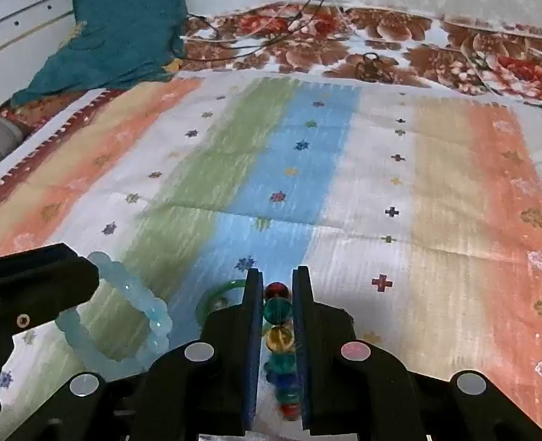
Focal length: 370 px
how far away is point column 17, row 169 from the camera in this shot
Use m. 0.585
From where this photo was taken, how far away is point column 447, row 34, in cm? 73.4
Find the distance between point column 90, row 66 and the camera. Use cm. 79.3
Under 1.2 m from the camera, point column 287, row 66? Yep.
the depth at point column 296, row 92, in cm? 66.5
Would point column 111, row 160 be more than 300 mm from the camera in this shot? Yep.
